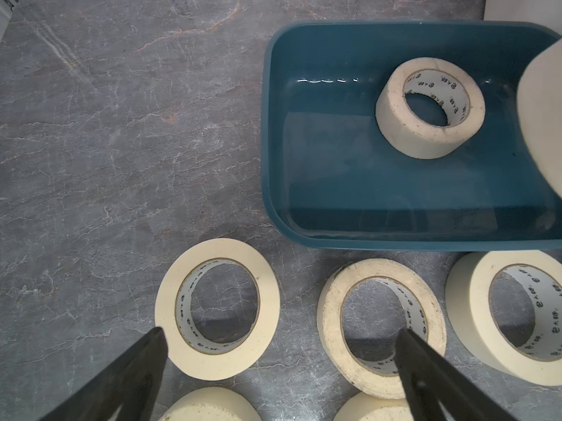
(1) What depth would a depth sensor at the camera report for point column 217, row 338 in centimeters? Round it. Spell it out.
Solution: twenty-four centimetres
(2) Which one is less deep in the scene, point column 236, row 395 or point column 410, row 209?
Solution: point column 236, row 395
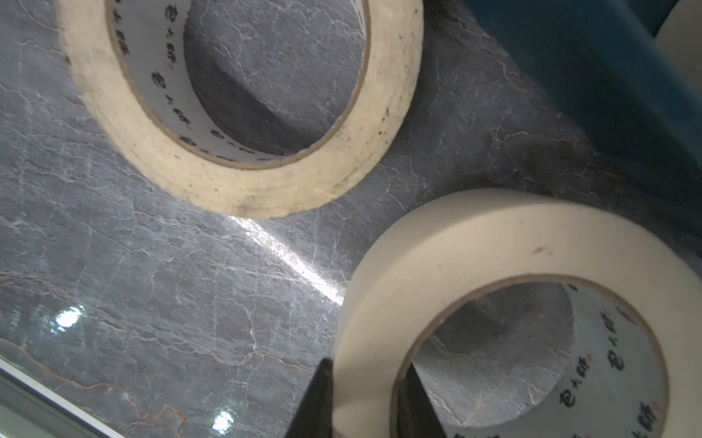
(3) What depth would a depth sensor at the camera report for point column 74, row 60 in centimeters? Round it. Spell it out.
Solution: ten centimetres
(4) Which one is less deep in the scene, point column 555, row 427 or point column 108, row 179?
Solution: point column 555, row 427
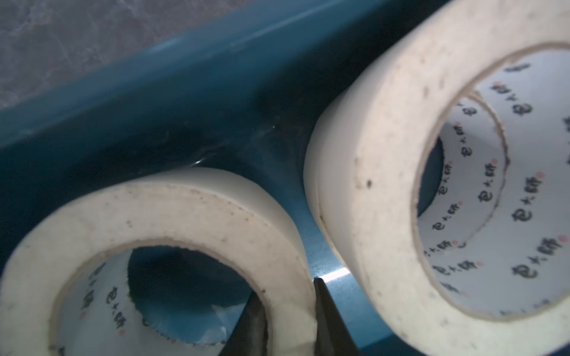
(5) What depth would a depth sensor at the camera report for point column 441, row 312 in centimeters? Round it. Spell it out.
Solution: six centimetres
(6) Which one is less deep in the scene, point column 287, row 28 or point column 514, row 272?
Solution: point column 287, row 28
